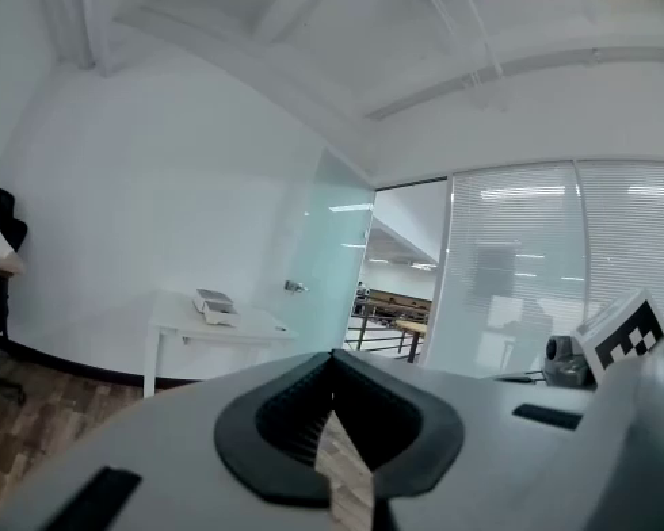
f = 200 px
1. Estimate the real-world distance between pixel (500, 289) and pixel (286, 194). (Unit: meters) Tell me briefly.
Just about 1.85m.
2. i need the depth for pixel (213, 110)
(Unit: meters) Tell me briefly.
Around 1.15m.
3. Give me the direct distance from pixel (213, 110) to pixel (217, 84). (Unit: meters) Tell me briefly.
About 0.24m apart.
